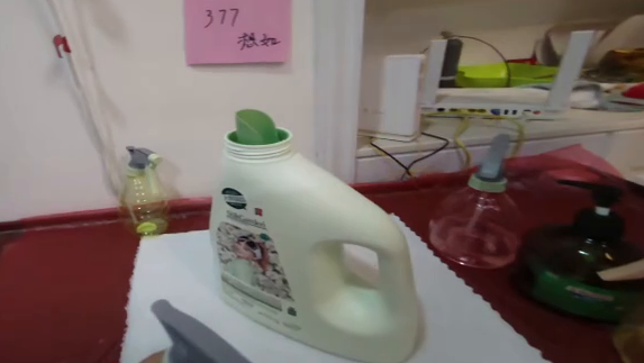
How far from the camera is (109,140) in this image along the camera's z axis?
1.495ft

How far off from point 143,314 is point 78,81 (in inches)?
15.15

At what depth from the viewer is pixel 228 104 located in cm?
49.0

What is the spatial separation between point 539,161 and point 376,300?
19.96 inches

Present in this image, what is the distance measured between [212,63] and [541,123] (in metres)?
0.601

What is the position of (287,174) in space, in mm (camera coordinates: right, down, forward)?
(-26, -6, 289)

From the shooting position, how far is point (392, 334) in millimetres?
369

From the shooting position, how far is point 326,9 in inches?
17.56

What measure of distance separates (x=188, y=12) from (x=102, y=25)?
11.3 centimetres

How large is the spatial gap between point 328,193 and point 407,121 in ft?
1.332

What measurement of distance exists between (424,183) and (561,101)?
0.999 feet

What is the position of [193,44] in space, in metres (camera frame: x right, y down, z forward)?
(-0.155, -0.235, 0.414)

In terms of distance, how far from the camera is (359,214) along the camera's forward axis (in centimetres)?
30.8

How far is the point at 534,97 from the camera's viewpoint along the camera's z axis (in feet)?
2.552

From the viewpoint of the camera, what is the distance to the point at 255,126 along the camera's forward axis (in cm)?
29.0

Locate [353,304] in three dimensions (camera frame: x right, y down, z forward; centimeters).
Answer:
(1.9, 13.6, 36.8)

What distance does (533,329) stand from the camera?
46.3cm

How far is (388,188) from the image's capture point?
26.25 inches
